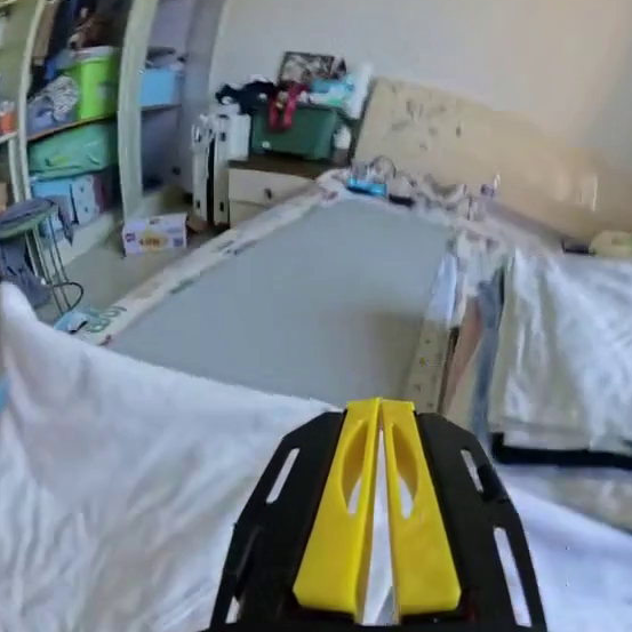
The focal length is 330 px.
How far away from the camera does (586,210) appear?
1922mm

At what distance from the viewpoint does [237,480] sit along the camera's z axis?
389 mm

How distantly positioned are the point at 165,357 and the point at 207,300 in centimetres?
20.3

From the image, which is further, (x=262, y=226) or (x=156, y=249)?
(x=156, y=249)

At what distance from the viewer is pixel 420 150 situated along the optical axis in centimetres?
226.4

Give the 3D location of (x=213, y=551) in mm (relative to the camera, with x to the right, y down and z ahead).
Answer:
(-135, 258, 308)

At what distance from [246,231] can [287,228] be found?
14.8 centimetres

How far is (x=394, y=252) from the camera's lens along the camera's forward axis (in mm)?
1137

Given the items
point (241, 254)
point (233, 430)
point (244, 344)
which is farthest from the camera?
point (241, 254)

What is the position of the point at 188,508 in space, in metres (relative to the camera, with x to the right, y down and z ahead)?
(-0.173, 0.224, 0.352)

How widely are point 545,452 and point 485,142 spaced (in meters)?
2.447

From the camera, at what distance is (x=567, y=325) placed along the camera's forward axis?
1.405 feet

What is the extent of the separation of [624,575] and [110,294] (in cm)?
245.4

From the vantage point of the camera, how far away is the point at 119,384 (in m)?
0.521

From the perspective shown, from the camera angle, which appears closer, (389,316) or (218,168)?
(389,316)

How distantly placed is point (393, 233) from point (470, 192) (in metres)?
0.972

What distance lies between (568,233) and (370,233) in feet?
6.146

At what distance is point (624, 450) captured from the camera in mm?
274

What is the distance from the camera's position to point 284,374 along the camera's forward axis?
565 millimetres

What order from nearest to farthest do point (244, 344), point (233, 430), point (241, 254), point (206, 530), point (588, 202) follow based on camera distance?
1. point (206, 530)
2. point (233, 430)
3. point (244, 344)
4. point (241, 254)
5. point (588, 202)

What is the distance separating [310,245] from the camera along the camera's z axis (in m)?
1.090

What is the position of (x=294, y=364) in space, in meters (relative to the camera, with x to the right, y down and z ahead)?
(-0.040, 0.085, 0.591)

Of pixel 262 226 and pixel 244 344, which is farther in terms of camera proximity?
pixel 262 226
